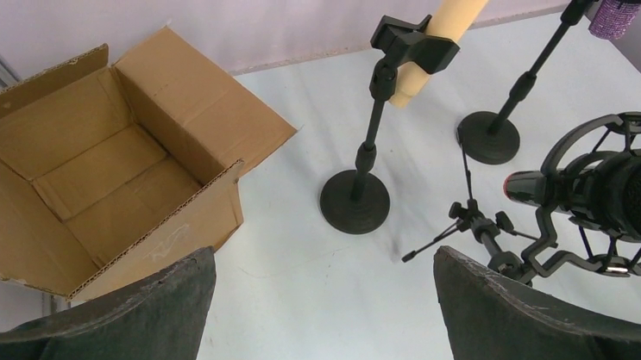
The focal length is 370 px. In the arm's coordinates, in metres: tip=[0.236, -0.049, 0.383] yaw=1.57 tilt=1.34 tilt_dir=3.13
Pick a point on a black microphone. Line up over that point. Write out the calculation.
Black microphone: at (623, 197)
Where the gripper would land: (318, 353)
Gap right in the image ≈ 0.154 m
Gap up in the image ≈ 0.038 m
Image right, in the arm's axes = (cos(yaw), sin(yaw)) = (cos(1.57), sin(1.57)) = (0.001, 1.000)
Image up, in the arm's axes = (-sin(yaw), cos(yaw)) = (-1.000, 0.001)
Move = gap right * image right + gap up * image up = 0.154 * (0.001, 1.000) + 0.038 * (-1.000, 0.001) = (-0.038, 0.154) m
Target = tip + move = (0.236, -0.049) + (-0.038, 0.154) = (0.198, 0.105) m
Distance to move = sqrt((-0.038)^2 + 0.154^2) = 0.159 m
Lined up before the move (within 0.02 m)? 0.159 >= 0.02, so no
